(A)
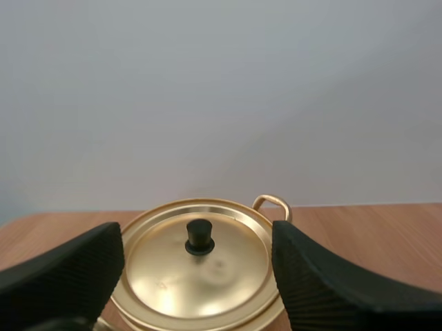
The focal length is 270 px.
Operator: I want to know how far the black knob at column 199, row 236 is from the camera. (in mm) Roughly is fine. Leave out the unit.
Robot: 234
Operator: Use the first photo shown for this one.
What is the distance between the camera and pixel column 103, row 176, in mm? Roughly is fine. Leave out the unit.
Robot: 429
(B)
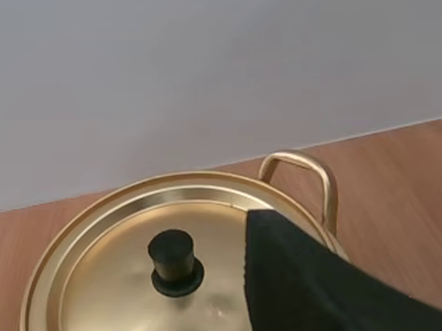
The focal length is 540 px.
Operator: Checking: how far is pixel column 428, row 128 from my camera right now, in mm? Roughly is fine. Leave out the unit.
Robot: 474
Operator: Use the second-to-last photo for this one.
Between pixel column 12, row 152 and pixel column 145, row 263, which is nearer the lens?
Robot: pixel column 145, row 263
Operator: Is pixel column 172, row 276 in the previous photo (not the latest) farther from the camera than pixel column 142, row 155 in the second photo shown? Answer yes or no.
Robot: No.
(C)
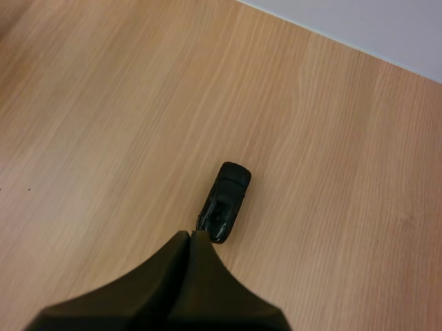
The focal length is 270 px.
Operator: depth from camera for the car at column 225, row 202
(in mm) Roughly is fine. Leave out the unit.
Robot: 211
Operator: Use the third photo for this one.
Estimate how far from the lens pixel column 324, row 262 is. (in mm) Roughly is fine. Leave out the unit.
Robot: 228
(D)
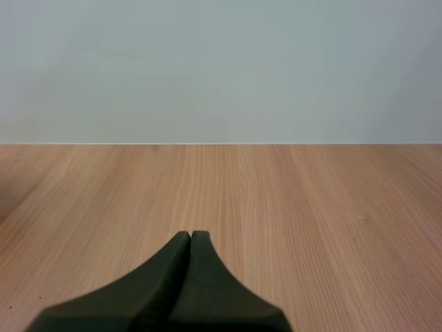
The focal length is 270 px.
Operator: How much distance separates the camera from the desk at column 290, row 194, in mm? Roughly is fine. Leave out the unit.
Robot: 336
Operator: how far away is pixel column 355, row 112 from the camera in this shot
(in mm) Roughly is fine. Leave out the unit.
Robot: 404
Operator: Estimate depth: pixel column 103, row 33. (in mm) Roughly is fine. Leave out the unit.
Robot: 340
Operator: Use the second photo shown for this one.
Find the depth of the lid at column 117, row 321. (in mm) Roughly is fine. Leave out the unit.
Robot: 273
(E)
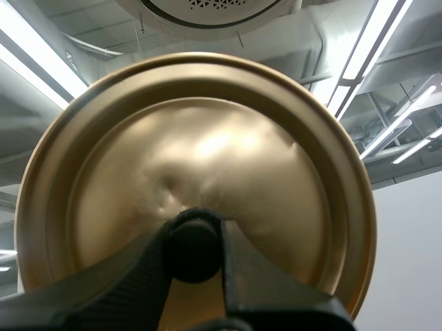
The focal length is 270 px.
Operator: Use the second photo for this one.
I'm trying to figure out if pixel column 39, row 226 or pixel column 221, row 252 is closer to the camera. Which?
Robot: pixel column 221, row 252
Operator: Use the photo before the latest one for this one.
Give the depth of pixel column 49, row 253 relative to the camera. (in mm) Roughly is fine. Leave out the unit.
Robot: 264
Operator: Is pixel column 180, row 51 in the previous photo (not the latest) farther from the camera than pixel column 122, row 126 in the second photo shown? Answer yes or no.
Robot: No.
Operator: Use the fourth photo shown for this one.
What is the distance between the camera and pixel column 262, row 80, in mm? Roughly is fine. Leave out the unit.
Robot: 375
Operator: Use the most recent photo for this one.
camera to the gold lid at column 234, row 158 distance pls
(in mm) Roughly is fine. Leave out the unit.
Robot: 146
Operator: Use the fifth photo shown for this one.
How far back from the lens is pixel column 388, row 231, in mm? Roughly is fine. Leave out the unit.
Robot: 423
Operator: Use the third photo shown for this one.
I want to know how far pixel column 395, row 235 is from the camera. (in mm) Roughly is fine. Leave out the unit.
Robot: 243
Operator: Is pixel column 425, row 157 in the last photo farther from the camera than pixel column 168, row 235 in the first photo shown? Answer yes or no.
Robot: Yes.
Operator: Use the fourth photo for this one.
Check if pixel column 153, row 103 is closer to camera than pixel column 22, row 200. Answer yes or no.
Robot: No.
